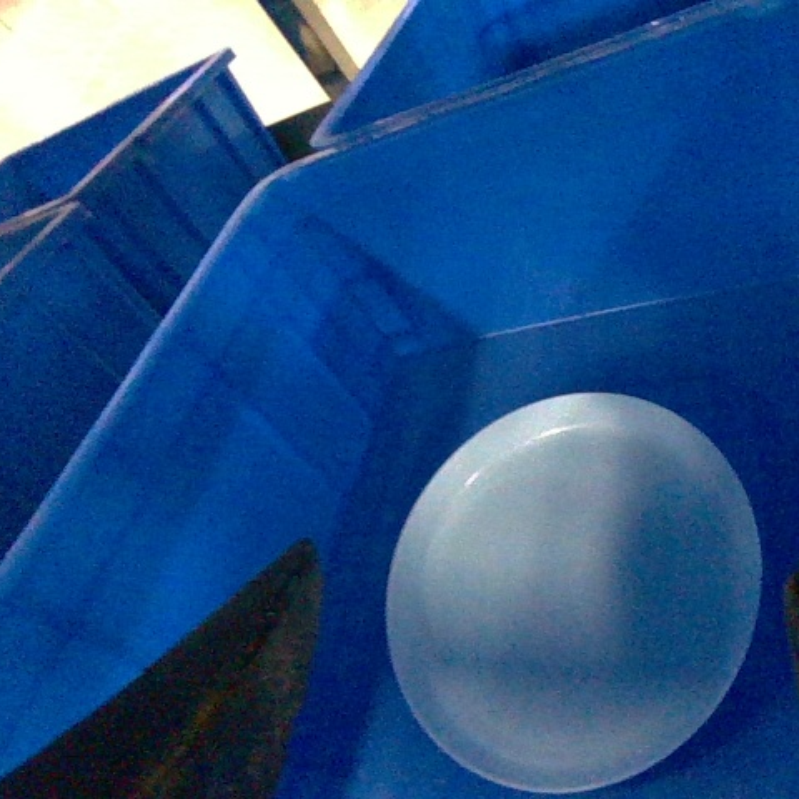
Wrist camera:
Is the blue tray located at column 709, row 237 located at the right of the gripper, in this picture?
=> Yep.
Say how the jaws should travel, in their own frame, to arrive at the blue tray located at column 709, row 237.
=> 11.3 cm to the right, 3.4 cm down, 30.8 cm forward.
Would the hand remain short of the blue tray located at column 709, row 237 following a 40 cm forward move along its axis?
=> Nope.
